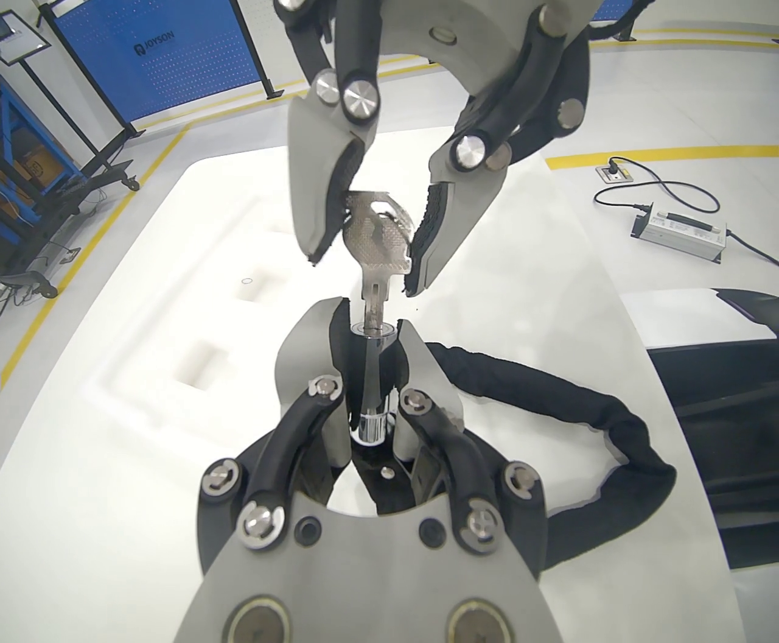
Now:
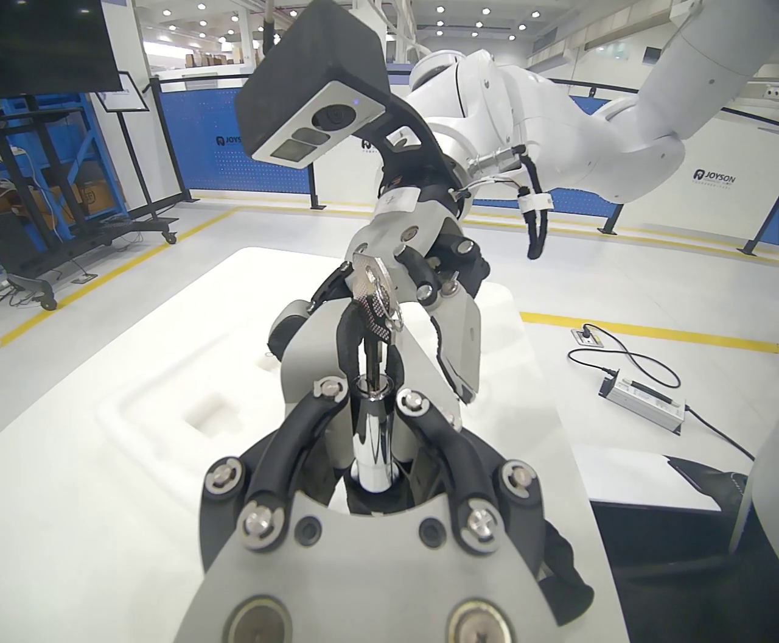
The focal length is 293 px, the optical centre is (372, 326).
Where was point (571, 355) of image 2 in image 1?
[597, 198]
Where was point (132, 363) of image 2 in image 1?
[113, 331]
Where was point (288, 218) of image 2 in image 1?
[246, 119]
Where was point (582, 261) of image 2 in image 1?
[601, 80]
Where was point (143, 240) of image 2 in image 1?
[107, 196]
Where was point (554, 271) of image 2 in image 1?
hidden
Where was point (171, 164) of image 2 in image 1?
[100, 99]
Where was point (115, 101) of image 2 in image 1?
[12, 49]
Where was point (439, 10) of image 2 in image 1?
out of view
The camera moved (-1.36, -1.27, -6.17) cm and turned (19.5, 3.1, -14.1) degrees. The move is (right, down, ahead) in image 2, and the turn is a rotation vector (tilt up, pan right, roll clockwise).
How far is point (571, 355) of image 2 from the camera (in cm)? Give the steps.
Same point in image 1: (597, 198)
Lens distortion: too large to triangulate
Depth ≈ 137.8 cm
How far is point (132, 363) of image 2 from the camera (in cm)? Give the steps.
Same point in image 1: (113, 331)
Lens distortion: too large to triangulate
Depth ≈ 36.2 cm
